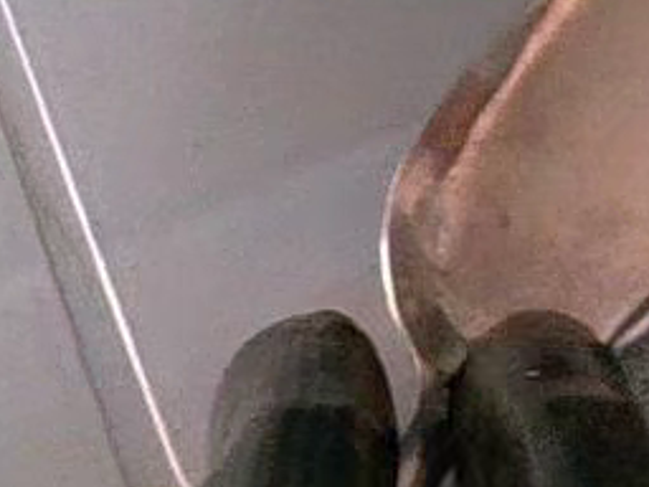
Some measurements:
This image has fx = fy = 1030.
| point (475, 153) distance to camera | 11.5 centimetres |
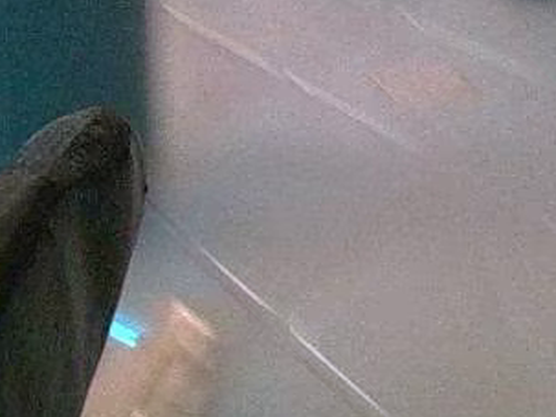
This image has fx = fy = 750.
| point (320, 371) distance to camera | 20.1 centimetres |
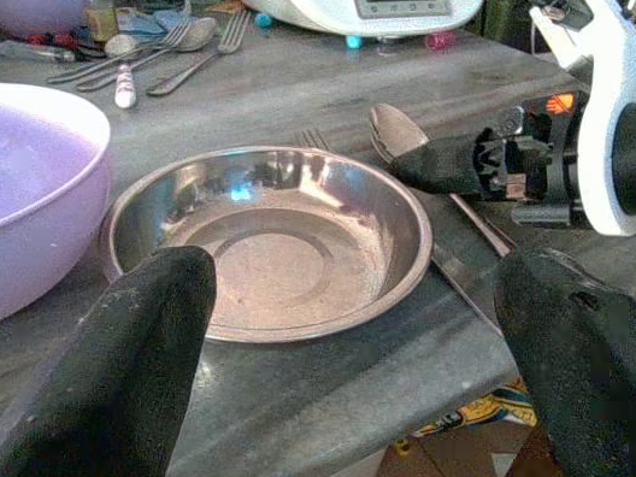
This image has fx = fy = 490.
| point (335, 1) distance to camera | 50.6 centimetres |
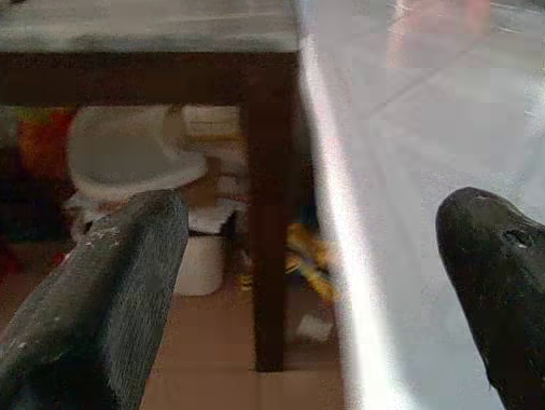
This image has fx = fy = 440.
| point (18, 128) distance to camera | 107.8 centimetres |
